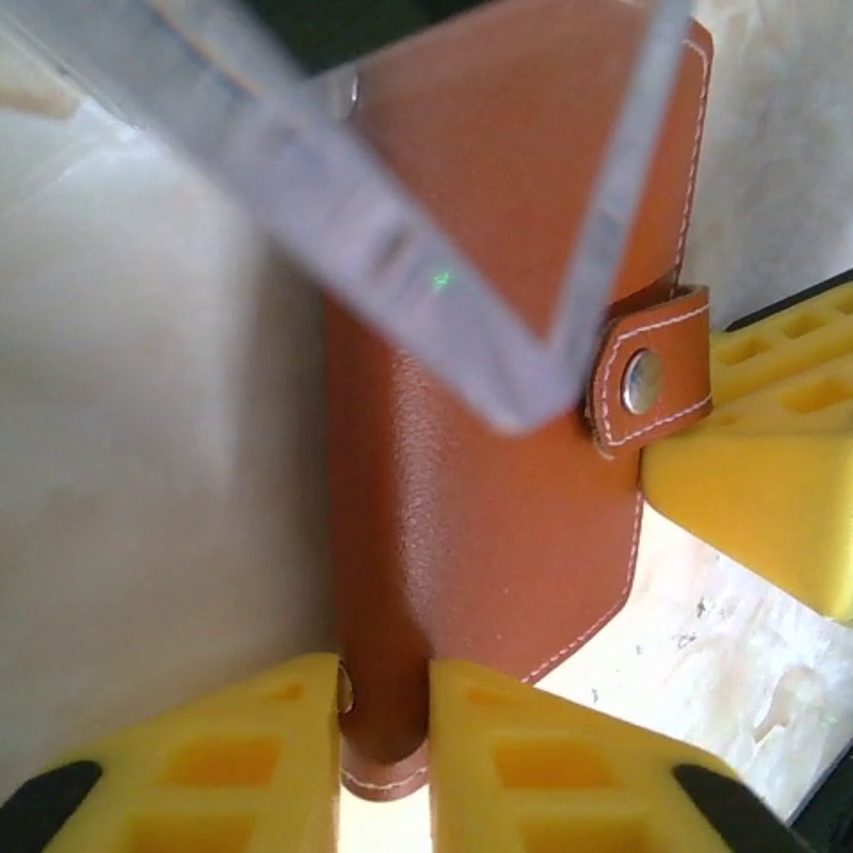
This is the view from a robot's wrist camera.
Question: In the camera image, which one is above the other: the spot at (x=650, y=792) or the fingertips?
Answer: the fingertips

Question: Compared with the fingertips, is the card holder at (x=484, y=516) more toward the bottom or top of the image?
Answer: top

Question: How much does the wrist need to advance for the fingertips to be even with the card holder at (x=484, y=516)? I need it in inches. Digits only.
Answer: 0.6

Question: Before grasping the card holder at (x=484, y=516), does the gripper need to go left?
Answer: no

